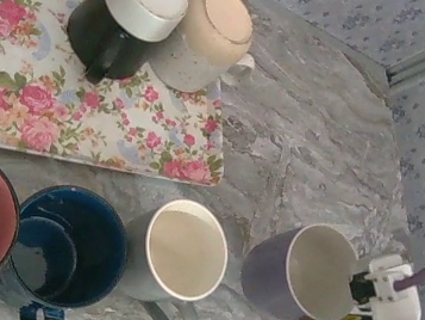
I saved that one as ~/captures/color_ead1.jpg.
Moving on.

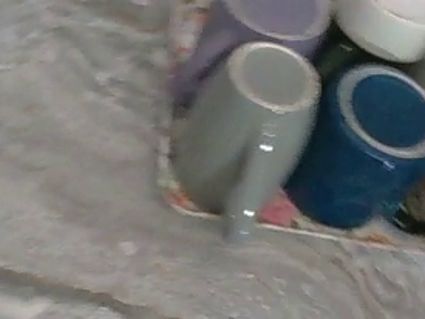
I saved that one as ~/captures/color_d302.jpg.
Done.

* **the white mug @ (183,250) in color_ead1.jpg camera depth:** 0.413 meters.
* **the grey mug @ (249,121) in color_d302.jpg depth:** 0.353 meters.
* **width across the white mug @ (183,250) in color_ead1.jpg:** 0.096 meters.
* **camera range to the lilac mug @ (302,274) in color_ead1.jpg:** 0.447 meters.
